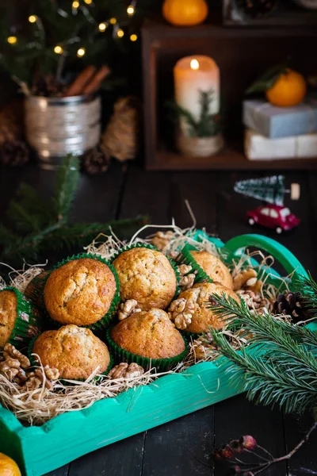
Input: Is it the carrot nut muffin located at x=72, y=351 or the orange tangerine located at x=288, y=90 that's farther from the camera?
Output: the orange tangerine
Input: Quick check: how far is the point at x=281, y=221 from the white pillar candle located at x=196, y=83?
Output: 0.27 meters
Input: Compared with the point at x=128, y=303, is the metal tin pot farther from the camera? (yes/no)
Output: yes
Input: Need to know the nearer one: the green paper muffin liner located at x=63, y=380 or the white pillar candle.
Output: the green paper muffin liner
Input: distance from camera to the point at x=281, y=221?
Output: 1.29 meters
Input: Tell me the distance from the camera to the point at x=6, y=139.
Output: 1.54 meters
Input: i need the depth for the point at x=125, y=58
Output: 1.56 meters
Input: How far do you reckon the green paper muffin liner located at x=63, y=380 is from the carrot nut muffin located at x=72, y=351?
Output: 0.03 meters
